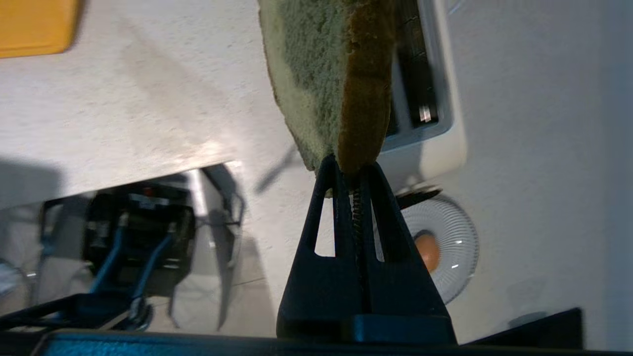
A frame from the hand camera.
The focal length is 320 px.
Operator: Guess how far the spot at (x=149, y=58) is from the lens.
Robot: It's 38.2 centimetres away.
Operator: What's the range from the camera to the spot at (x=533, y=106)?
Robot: About 48.5 centimetres.
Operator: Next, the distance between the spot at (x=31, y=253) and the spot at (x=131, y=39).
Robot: Just about 117.6 centimetres.
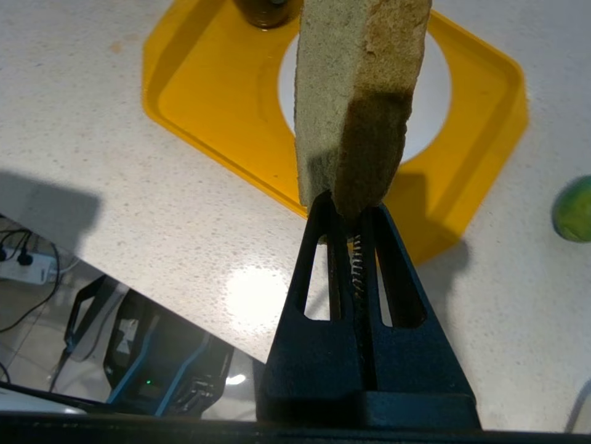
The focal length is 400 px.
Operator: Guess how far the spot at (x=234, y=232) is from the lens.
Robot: It's 47.7 centimetres away.
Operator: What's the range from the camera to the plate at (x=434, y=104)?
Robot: About 46.2 centimetres.
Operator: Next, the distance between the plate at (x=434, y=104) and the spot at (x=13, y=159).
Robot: Just about 50.9 centimetres.
